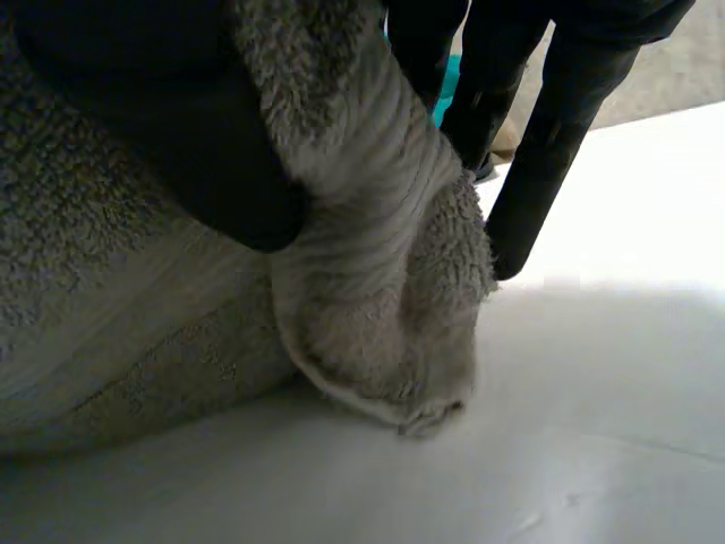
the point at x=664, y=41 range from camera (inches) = 18.9
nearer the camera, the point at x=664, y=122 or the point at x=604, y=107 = point at x=664, y=122
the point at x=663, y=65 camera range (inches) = 19.3
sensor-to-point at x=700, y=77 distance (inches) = 18.7
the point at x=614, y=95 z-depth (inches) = 20.9
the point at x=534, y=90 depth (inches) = 22.9
